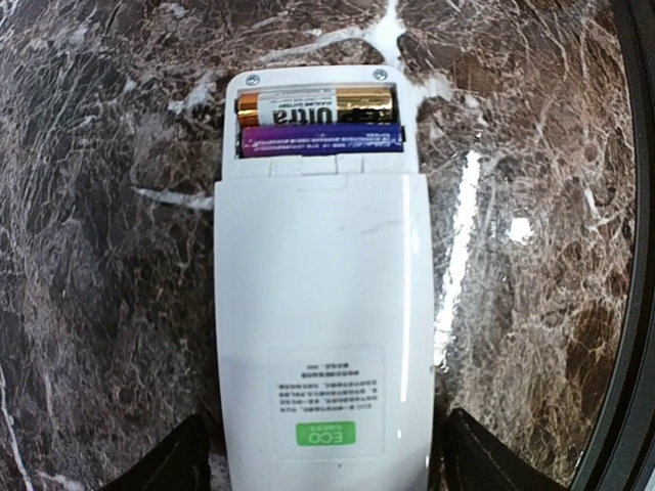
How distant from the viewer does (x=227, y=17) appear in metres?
0.109

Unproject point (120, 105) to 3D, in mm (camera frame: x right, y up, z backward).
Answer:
(-73, 51, -107)

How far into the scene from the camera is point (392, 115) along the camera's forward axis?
3.56 inches

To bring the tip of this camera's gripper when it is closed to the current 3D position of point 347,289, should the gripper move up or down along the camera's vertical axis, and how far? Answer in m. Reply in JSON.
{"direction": "up", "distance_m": 0.044}

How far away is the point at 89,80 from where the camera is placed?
0.357ft

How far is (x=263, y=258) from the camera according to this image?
84 millimetres

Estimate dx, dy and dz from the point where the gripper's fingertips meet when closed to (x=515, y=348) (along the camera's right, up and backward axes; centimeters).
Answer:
(6.0, 2.2, -0.4)

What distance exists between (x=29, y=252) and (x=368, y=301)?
12.6 centimetres

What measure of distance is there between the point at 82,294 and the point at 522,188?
0.152 m

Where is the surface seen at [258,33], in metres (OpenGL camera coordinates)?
(-0.021, 0.076, -0.108)

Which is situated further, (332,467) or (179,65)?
(179,65)

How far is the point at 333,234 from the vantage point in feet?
0.274

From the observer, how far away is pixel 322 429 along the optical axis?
0.260ft

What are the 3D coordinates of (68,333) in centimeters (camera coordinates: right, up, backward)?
(-9.0, -3.1, -10.1)

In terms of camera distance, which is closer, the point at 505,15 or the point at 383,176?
the point at 383,176

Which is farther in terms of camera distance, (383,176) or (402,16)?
(402,16)

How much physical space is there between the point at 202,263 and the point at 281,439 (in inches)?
2.17

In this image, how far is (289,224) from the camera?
0.276 ft

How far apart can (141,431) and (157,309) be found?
0.044m

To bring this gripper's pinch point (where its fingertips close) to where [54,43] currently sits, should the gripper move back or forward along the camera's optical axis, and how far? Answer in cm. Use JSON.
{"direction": "forward", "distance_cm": 2.0}

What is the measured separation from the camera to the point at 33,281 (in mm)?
103

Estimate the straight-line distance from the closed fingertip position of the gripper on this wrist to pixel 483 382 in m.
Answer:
0.050

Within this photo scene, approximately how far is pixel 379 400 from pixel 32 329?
0.417ft

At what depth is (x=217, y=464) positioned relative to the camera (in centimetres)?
9.6

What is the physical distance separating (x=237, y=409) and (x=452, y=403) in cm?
6.4
